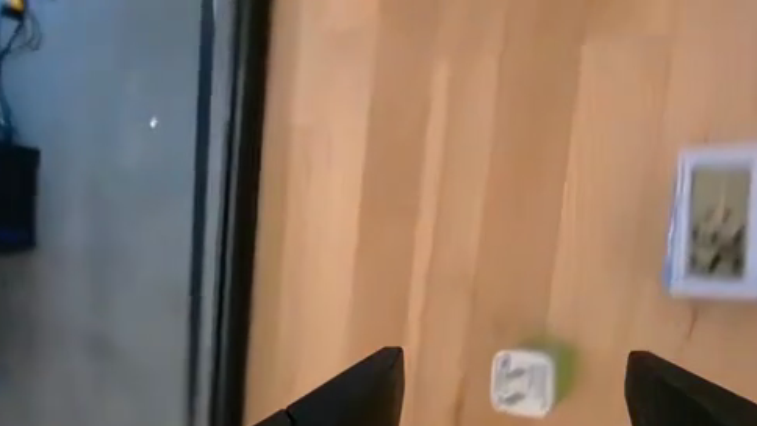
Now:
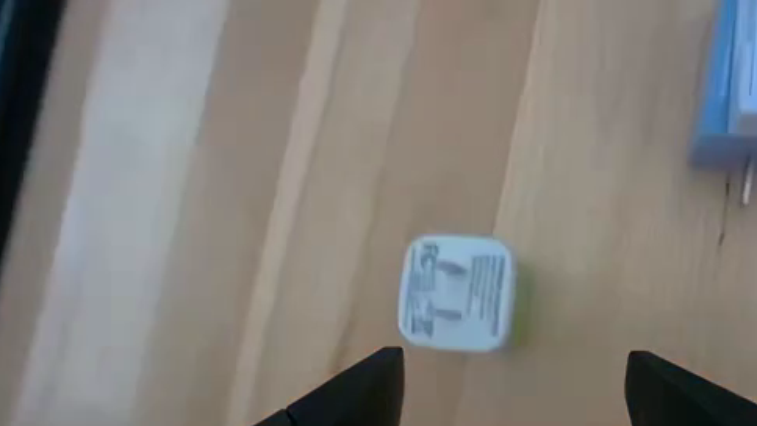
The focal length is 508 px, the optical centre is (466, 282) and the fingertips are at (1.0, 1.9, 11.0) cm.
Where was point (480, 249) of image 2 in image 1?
[534, 359]
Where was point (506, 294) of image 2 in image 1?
[550, 382]
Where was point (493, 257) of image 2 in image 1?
[541, 364]
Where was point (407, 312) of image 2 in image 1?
[495, 393]
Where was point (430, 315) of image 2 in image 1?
[508, 395]
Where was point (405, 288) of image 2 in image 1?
[493, 380]
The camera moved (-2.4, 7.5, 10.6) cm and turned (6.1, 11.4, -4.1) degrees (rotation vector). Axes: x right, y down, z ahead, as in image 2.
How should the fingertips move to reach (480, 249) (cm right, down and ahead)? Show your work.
Match in image 1: (534, 359)
Lens distortion: small
Without the rotation = (534, 359) rotated by (-6.1, -11.4, 4.1) degrees = (425, 416)
Parallax in y = 416 - 249 = 167 px
Pixels from centre = 416 - 282 = 134 px
Depth = (focal length * move down - pixels from centre * move ahead) / parallax = (508 * 7.5 - 134 * 10.6) / 167 = (3810 - 1420.4) / 167 = 2389.6 / 167 = 14.3 cm
Right of the camera = (x - centre x) * depth / focal length = (480 - 466) * 14.3 / 508 = 0.4 cm
Down from the camera = (y - centre y) * depth / focal length = (249 - 282) * 14.3 / 508 = -0.9 cm
Offset = (right, down, depth) - fingertips = (0.4, -0.9, 14.3) - (1.0, 1.9, 11.0) = (-0.6, -2.8, 3.3) cm
Is that point where the fingertips would close? no
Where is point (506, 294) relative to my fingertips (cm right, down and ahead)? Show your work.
Match in image 1: (550, 382)
Lens distortion: small
Without the rotation = (550, 382) rotated by (-6.1, -11.4, 4.1) degrees = (440, 440)
Parallax in y = 440 - 294 = 146 px
Pixels from centre = 440 - 282 = 158 px
Depth = (focal length * move down - pixels from centre * move ahead) / parallax = (508 * 7.5 - 158 * 10.6) / 146 = (3810 - 1674.8) / 146 = 2135.2 / 146 = 14.6 cm
Right of the camera = (x - centre x) * depth / focal length = (506 - 466) * 14.6 / 508 = 1.1 cm
Down from the camera = (y - centre y) * depth / focal length = (294 - 282) * 14.6 / 508 = 0.3 cm
Offset = (right, down, depth) - fingertips = (1.1, 0.3, 14.6) - (1.0, 1.9, 11.0) = (0.1, -1.6, 3.6) cm
Is that point where the fingertips would close? no
